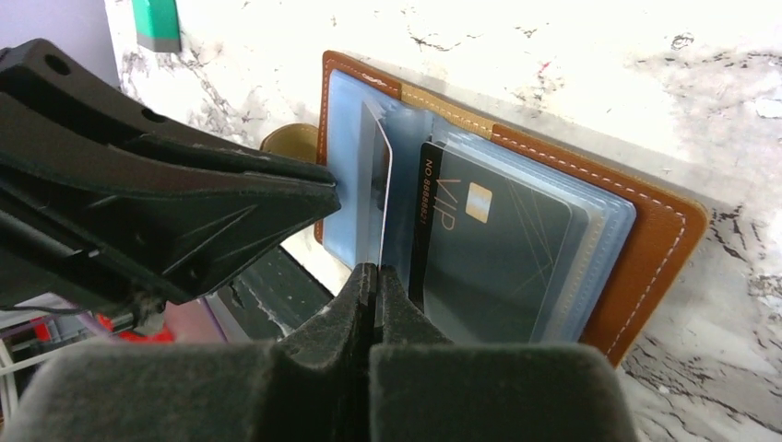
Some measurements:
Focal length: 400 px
If a hand at the photo's centre retreats from the brown card holder at pixel (669, 227), does it go left or right?
1. right
2. left
2
Suppose a camera move to centre the brown card holder at pixel (669, 227) is too large. Which side of centre will the brown card holder at pixel (669, 227) end up on, right or left?
1. right
2. left
2
